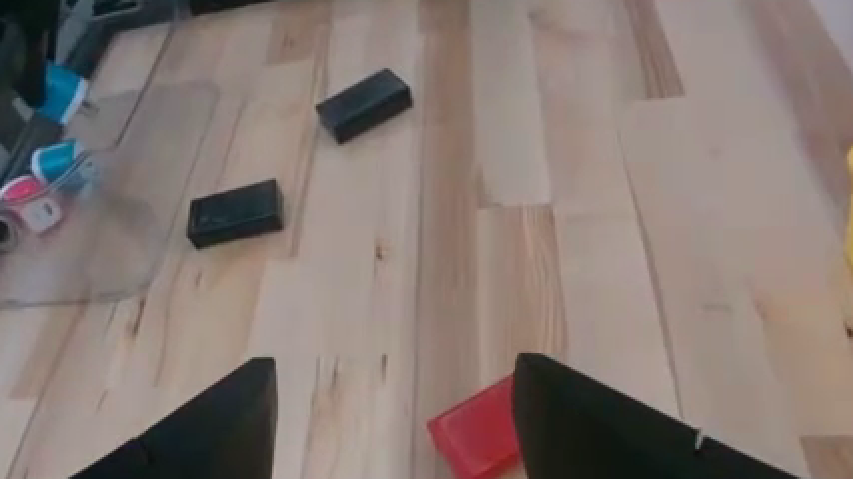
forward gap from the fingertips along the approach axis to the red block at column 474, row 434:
15.3 centimeters
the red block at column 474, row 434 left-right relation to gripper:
right
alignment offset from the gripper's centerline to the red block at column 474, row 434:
right 4.8 centimeters, down 11.3 centimeters
